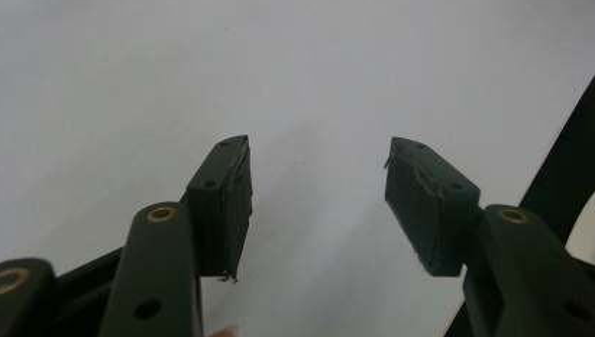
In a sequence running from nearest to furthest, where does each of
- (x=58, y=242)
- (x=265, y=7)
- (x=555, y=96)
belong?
(x=58, y=242) → (x=265, y=7) → (x=555, y=96)

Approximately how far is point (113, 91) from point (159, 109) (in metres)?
0.023

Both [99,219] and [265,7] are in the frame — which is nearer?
[99,219]

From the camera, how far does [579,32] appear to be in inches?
8.82

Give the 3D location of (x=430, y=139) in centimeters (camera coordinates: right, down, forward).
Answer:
(7.4, -1.6, 17.4)

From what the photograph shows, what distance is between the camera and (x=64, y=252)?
126 mm

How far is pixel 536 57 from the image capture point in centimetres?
20.9

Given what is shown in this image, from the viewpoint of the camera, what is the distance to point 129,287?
56 millimetres

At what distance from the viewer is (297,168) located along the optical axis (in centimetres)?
15.5

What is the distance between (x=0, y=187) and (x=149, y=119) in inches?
2.50

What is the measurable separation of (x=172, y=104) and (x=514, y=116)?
198mm

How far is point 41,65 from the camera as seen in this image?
146 millimetres

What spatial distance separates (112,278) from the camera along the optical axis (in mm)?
72

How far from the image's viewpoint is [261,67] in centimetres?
16.8

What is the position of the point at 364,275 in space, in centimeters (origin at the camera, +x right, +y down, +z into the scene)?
(3.1, 5.0, 14.6)

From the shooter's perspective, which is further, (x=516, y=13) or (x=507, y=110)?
(x=516, y=13)

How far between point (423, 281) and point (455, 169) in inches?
3.41

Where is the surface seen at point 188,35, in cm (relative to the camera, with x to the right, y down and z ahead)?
(-5.7, -7.0, 16.5)

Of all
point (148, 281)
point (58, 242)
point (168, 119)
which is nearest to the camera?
point (148, 281)

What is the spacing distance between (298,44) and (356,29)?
3.9 centimetres

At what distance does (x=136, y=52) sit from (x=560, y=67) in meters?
0.266

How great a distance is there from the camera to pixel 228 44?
0.551ft
